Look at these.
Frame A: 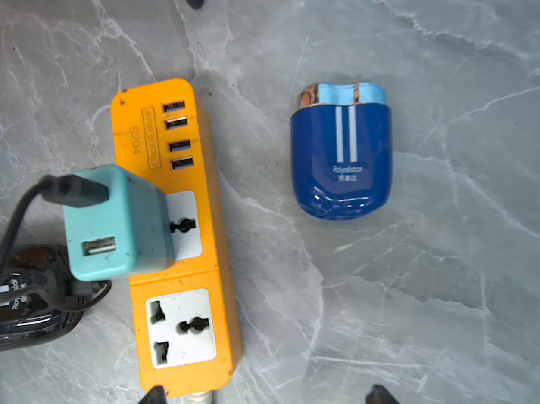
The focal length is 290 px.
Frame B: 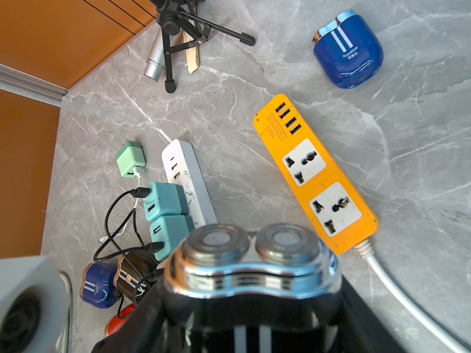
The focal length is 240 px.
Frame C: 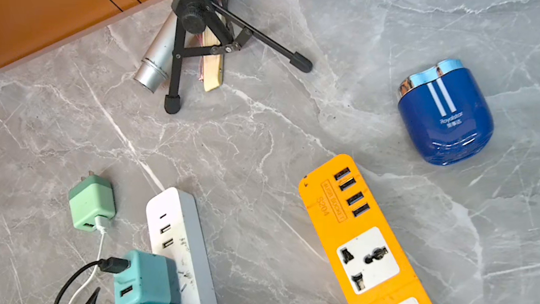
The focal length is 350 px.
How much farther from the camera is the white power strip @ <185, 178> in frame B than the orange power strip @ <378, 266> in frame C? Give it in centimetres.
8.7
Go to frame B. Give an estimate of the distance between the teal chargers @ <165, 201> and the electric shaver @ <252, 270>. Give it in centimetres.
24.3
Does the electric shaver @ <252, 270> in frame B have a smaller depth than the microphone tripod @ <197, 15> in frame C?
yes
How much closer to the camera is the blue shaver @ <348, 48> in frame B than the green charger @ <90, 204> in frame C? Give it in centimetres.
14.0
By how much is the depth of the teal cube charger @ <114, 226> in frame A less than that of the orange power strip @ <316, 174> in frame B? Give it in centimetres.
11.8
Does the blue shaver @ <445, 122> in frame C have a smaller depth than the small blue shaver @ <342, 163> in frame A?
no
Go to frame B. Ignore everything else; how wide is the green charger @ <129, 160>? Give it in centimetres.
4.9
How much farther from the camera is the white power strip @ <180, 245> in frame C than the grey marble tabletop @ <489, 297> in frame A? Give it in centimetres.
13.9
